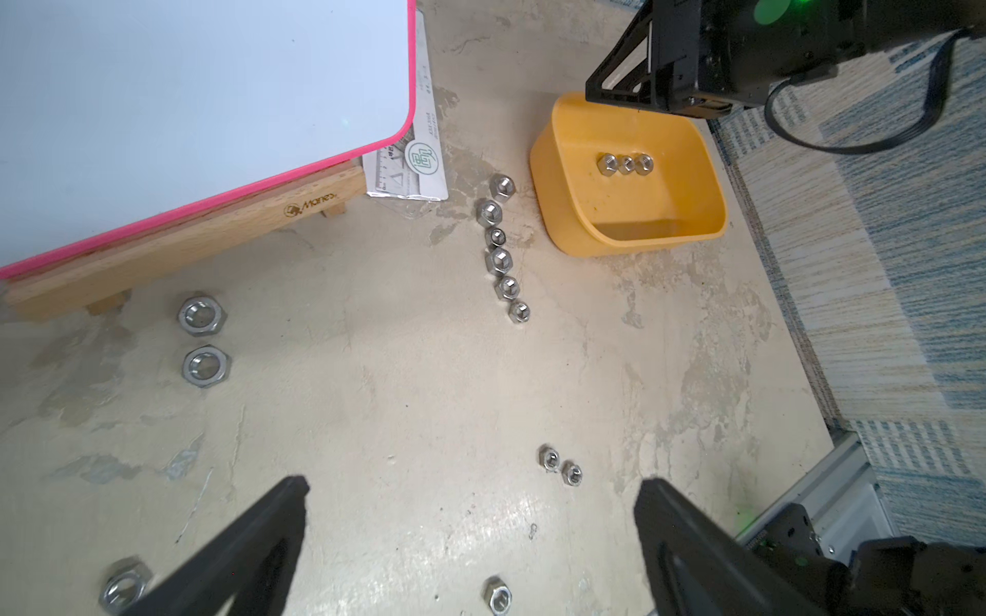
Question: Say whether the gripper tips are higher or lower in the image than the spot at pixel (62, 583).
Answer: higher

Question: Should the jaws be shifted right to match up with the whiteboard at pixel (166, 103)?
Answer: no

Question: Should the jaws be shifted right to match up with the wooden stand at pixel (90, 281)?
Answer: no

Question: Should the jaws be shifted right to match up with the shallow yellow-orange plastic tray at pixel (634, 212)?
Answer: yes

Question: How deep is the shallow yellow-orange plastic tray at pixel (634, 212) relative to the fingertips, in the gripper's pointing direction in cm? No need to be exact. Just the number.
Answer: 38

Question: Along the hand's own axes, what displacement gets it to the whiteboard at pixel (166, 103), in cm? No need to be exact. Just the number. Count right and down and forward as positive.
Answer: -15, -9, 13

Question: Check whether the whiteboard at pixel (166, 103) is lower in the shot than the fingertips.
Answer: no

